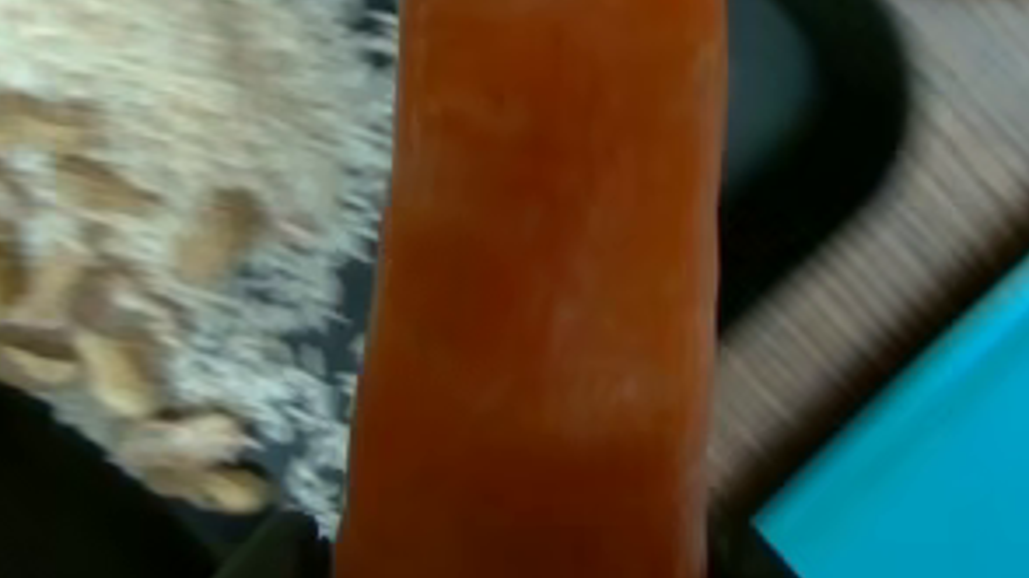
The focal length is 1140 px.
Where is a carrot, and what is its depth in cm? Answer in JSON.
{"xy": [540, 61], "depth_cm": 7.6}
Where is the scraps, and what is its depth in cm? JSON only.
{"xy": [50, 201], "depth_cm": 22.5}
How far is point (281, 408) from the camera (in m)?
0.236
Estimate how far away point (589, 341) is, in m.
0.074
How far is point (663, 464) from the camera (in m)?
0.075
